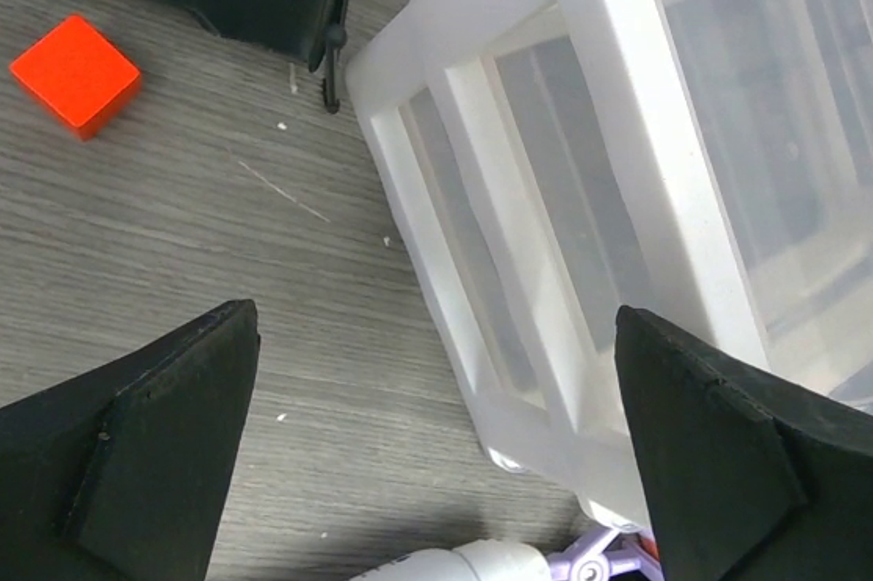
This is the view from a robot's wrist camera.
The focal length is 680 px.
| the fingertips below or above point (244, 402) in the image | above |
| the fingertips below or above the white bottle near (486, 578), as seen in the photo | above |
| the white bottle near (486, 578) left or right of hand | right |
